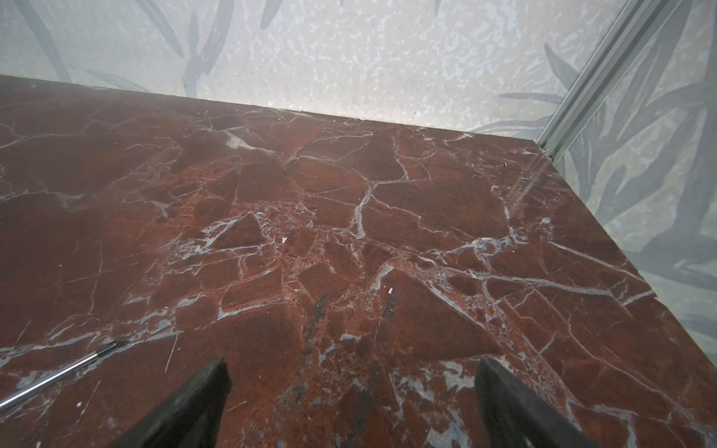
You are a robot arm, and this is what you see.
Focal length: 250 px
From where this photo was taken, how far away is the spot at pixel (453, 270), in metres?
0.223
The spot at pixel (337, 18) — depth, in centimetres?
34.2
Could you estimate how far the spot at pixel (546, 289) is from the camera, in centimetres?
21.9
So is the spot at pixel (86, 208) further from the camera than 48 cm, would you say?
No.
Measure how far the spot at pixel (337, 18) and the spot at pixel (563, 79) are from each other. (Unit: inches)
13.5
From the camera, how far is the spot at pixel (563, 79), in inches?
14.7
